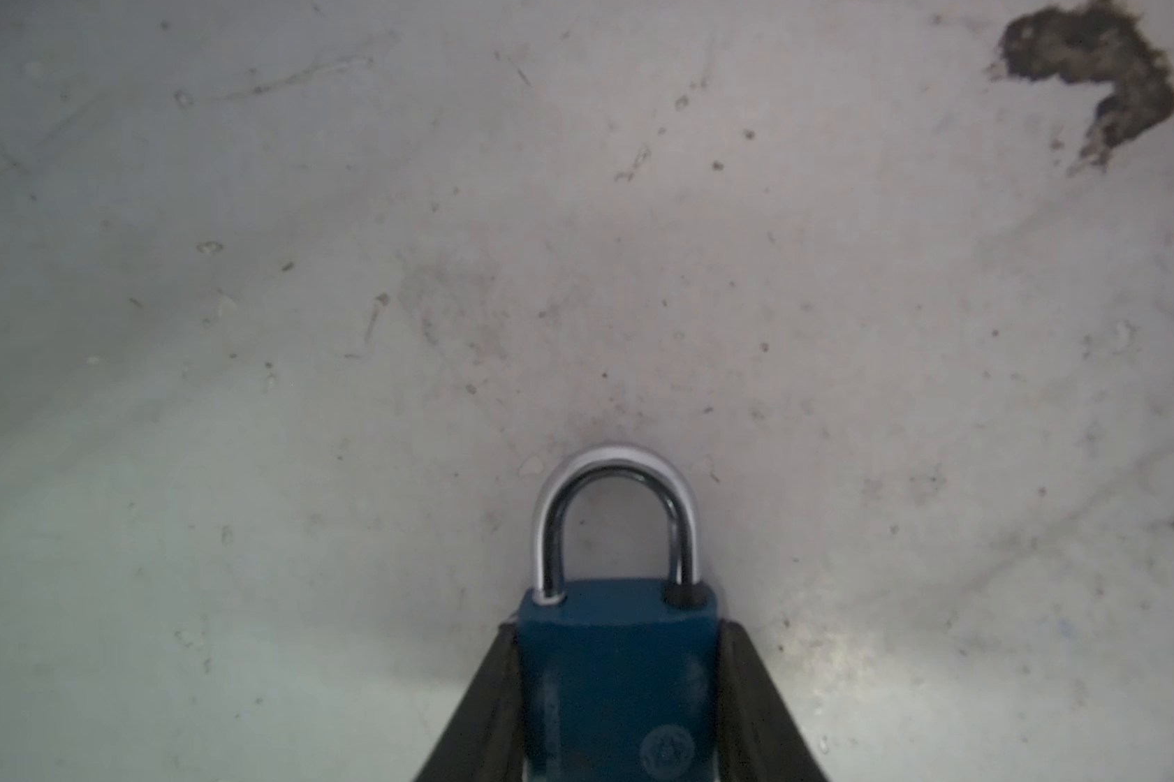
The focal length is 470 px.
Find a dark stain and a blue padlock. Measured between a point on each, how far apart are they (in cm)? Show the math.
Dark stain: pixel (1097, 68), depth ≈ 8.2 cm
Blue padlock: pixel (619, 691), depth ≈ 7.9 cm
Difference in the image plane ≈ 13.0 cm
Depth difference = 8.2 − 7.9 = 0.3 cm
Straight-line distance = √(difference in the image plane² + depth difference²) = √(13.0² + 0.3²) = 13.0 cm
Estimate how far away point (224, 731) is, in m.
0.107
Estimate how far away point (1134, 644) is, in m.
0.093
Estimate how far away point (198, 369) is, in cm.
9.7
